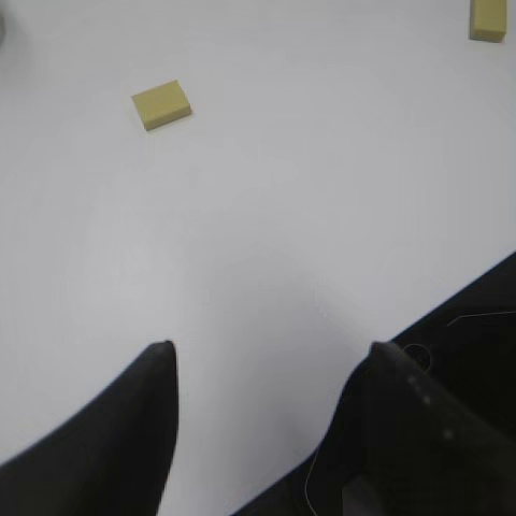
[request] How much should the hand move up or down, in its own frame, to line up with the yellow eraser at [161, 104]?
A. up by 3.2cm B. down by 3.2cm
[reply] A
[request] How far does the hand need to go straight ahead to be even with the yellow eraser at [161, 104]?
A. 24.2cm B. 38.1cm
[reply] A
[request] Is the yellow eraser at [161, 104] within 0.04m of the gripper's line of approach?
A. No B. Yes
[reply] A
